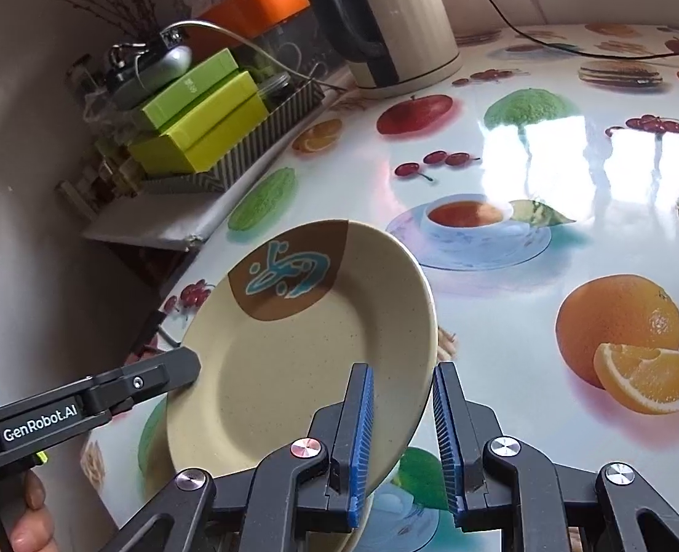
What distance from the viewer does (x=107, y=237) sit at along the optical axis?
685 mm

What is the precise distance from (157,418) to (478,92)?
1.365 feet

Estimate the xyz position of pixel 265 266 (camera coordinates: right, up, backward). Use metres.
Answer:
(-0.039, 0.005, -0.199)

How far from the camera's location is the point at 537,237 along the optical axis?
0.20 metres

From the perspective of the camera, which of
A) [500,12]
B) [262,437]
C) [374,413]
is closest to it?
[374,413]

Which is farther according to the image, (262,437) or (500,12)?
(500,12)

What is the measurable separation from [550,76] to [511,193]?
7.93 inches

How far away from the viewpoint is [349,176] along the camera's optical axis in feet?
1.09

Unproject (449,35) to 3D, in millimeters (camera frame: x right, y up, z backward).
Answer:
(123, 293, -377)

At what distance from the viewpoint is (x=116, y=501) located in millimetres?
217

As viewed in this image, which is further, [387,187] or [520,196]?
[387,187]

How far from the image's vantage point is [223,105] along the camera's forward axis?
0.46 meters

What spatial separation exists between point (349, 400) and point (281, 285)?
103 millimetres

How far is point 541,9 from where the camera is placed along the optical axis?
1.345ft

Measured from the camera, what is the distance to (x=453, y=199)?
249mm

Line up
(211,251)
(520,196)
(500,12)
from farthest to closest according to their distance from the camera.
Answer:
(500,12)
(211,251)
(520,196)

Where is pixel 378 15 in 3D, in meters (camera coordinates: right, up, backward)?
(0.032, 0.284, -0.341)

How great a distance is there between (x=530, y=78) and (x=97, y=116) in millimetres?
778

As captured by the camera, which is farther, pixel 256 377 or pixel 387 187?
pixel 387 187

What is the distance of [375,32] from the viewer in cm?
35.6

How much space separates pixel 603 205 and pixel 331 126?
0.32m

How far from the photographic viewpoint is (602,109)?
0.24 meters

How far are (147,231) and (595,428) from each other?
58.7 centimetres
